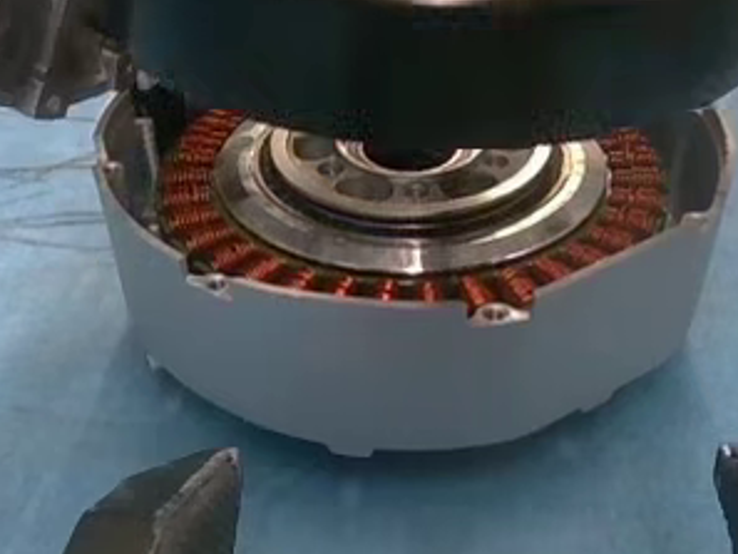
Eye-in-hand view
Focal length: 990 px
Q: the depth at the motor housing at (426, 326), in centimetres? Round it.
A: About 12 centimetres from the camera.
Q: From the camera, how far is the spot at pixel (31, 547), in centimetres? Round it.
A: Around 13 centimetres.
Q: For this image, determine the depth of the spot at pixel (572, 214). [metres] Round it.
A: I'd estimate 0.14 metres.
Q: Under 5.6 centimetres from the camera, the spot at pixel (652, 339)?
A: No
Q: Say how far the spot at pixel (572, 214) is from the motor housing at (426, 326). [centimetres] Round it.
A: It comes to 3 centimetres.
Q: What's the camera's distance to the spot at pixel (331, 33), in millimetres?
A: Estimated at 92 millimetres.
